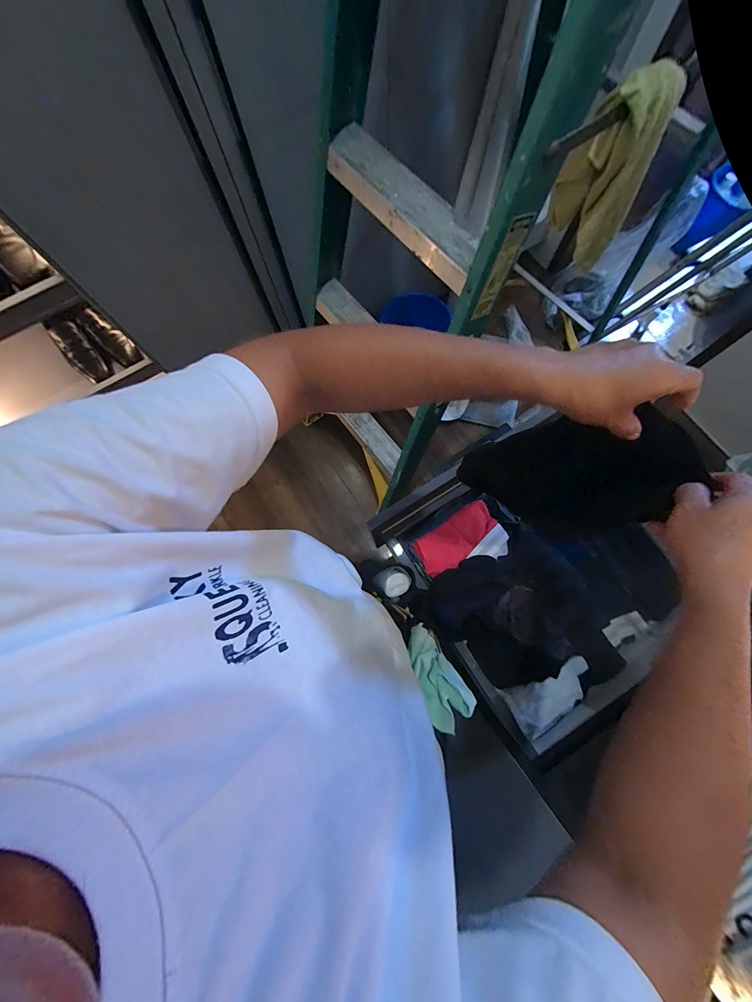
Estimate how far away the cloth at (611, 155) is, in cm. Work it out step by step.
Edges: (670, 58), (574, 267)
Real size ~ 34.5 cm
Size in pixels = sqrt((670 - 574)**2 + (267 - 58)**2) = 230 px
Focal length ~ 340 px
Distance from the camera = focal length * real size / size in pixels = 340 * 34.5 / 230 = 51.0 cm
